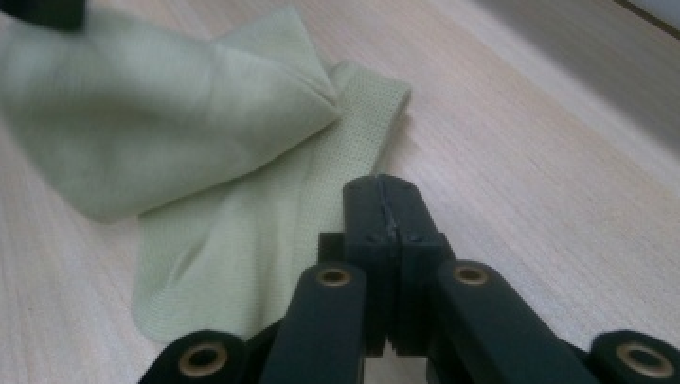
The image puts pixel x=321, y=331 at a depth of 0.06m.
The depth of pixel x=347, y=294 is 0.06m.
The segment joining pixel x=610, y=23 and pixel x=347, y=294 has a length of 0.13m.
